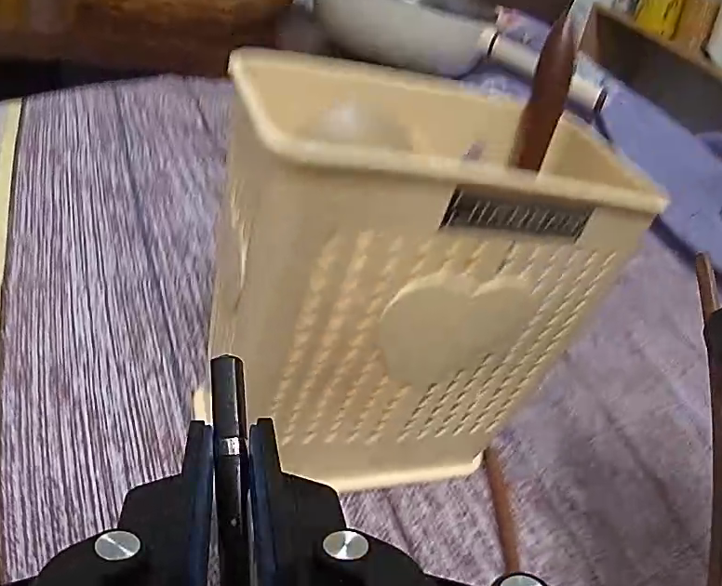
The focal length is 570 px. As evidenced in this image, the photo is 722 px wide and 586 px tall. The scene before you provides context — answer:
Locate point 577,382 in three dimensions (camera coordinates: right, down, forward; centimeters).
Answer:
(13.8, 5.5, 33.9)

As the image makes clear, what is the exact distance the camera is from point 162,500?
88 mm

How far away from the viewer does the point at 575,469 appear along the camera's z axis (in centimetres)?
28.2

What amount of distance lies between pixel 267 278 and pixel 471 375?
92 millimetres

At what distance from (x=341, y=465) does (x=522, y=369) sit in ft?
0.263

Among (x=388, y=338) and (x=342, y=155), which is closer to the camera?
(x=342, y=155)

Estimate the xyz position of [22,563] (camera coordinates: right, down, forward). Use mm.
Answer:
(-115, 99, 161)

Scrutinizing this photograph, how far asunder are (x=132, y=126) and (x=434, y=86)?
0.312 metres

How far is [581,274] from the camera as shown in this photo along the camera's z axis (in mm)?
183

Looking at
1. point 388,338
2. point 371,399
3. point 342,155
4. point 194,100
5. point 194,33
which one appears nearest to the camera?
point 342,155

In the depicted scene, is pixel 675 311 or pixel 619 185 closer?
pixel 619 185

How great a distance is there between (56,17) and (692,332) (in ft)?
2.830

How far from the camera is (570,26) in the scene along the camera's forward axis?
19.3cm

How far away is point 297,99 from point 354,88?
2.1 centimetres

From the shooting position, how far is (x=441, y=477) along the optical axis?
0.827ft

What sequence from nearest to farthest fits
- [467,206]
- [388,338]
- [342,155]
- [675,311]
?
1. [342,155]
2. [467,206]
3. [388,338]
4. [675,311]

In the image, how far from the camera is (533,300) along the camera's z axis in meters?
0.182

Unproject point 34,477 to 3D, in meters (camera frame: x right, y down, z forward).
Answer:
(-0.124, 0.074, 0.188)

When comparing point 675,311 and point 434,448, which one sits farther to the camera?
point 675,311

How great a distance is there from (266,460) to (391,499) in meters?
0.152

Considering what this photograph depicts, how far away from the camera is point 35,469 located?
0.191 m

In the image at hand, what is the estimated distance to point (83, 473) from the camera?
0.199 metres

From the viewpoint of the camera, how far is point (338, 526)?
3.42 inches
